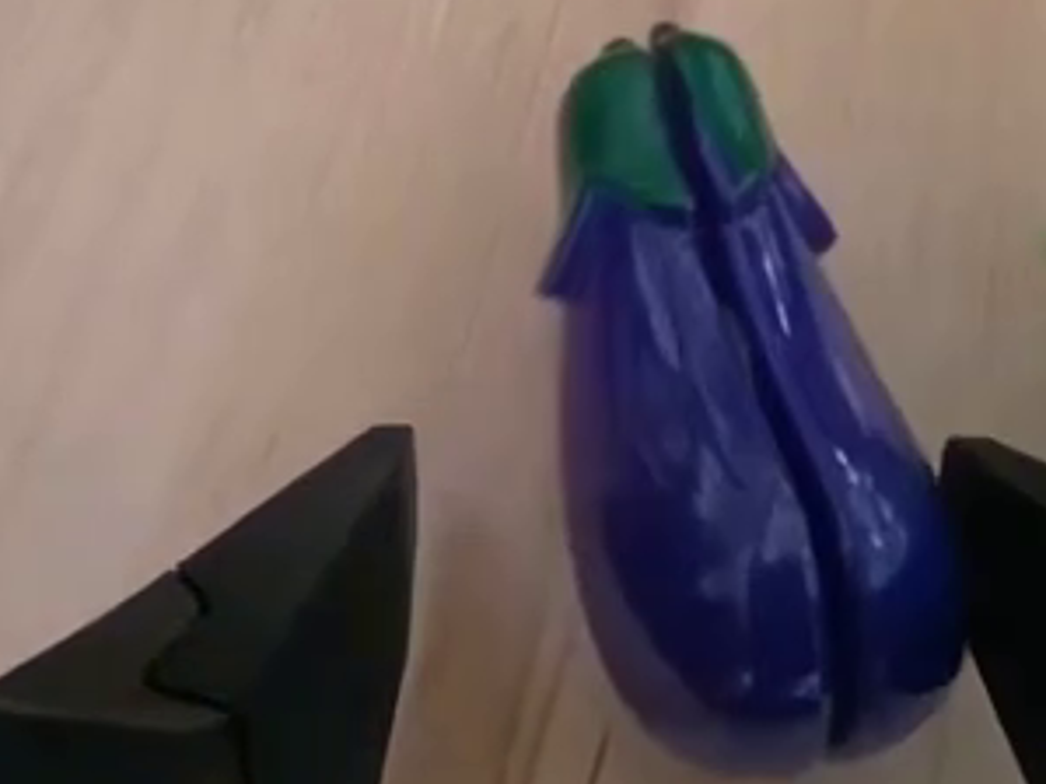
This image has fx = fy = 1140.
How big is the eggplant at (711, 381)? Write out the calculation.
Real size ≈ 7.2 cm
Edges: (612, 43), (824, 762)
Size in pixels = √((824 - 612)² + (762 - 43)²) = 750 px
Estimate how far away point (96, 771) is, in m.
0.044
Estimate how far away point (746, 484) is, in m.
0.095
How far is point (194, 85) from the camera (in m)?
0.151
